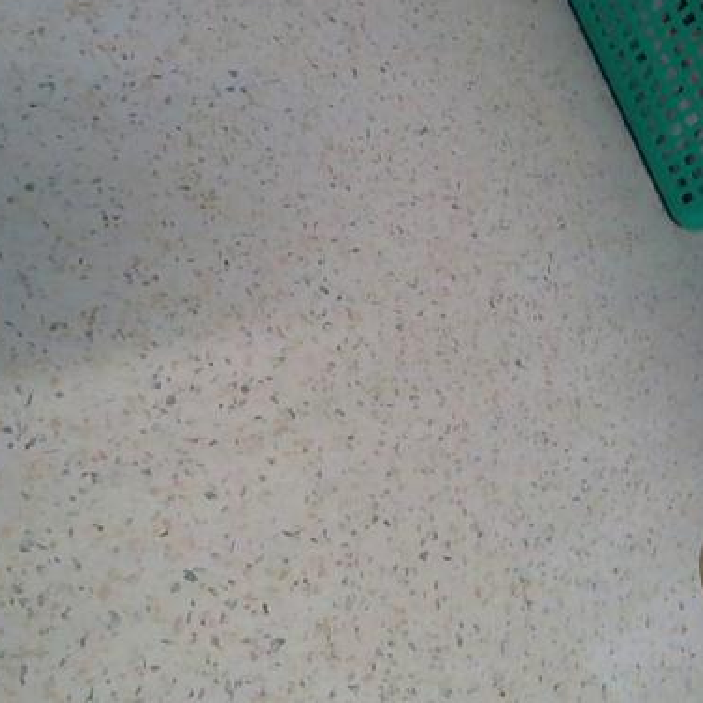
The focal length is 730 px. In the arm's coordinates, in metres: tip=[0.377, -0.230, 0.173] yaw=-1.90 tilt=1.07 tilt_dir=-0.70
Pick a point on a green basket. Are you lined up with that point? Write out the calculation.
Green basket: at (670, 27)
Spot straight below the gripper: (45, 594)
Gap right in the picture: about 0.292 m
Gap up in the picture: about 0.329 m
Picture right, in the arm's axes = (cos(yaw), sin(yaw)) = (cos(-1.90), sin(-1.90)) = (-0.323, -0.946)
Picture up, in the arm's axes = (-sin(yaw), cos(yaw)) = (0.946, -0.323)
Move = gap right * picture right + gap up * picture up = 0.292 * (-0.323, -0.946) + 0.329 * (0.946, -0.323) = (0.217, -0.382) m
Target = tip + move = (0.377, -0.230) + (0.217, -0.382) = (0.594, -0.612) m
Distance to move = sqrt(0.217^2 + (-0.382)^2) = 0.439 m
Lined up (within 0.02 m)? 0.439 >= 0.02, so no
